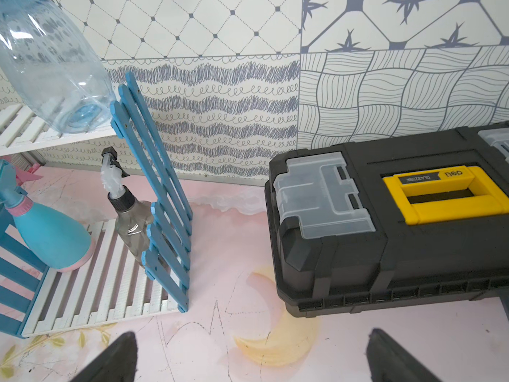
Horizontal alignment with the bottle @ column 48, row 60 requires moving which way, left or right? Left
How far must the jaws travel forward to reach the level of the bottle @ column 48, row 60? Around 20.0 cm
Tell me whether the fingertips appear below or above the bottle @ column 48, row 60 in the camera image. Below
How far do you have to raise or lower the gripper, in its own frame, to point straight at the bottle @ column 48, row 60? 10.0 cm up
